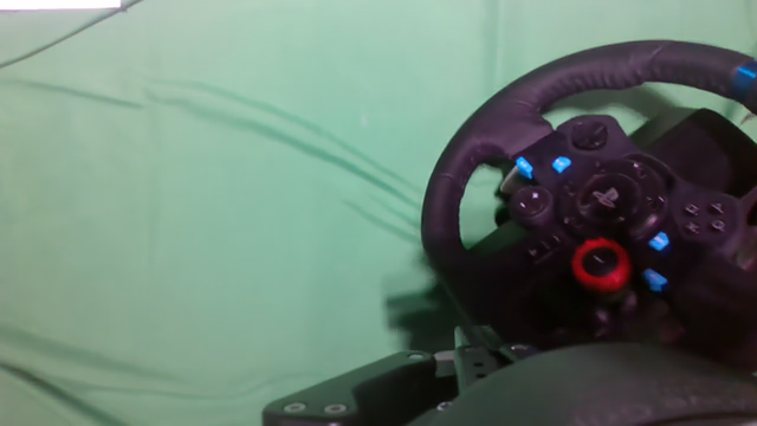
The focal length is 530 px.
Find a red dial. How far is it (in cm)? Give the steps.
Location: (600, 256)
Edge pixels: (602, 238), (602, 292)
Span in the image = 292 - 238 = 54 px
Actual span ≈ 3.7 cm
Depth = focal length × actual span / span in the image = 530 × 3.7 / 54 = 36.3 cm
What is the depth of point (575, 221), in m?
0.379
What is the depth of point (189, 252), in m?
0.548
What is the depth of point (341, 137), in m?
0.535
